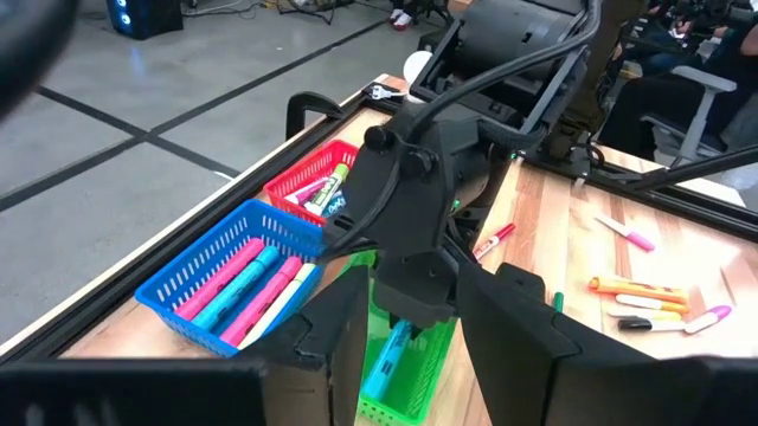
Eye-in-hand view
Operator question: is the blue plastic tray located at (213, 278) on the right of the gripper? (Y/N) N
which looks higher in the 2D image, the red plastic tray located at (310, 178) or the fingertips the red plastic tray located at (310, 178)
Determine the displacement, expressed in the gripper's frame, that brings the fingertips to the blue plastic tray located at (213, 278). 175 millimetres left; 130 millimetres down; 234 millimetres forward
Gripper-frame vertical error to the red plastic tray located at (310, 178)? 69 millimetres down
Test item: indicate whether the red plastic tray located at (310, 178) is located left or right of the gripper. left
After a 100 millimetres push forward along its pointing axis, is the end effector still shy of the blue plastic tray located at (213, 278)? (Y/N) Y
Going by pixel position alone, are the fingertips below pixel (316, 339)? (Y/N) N
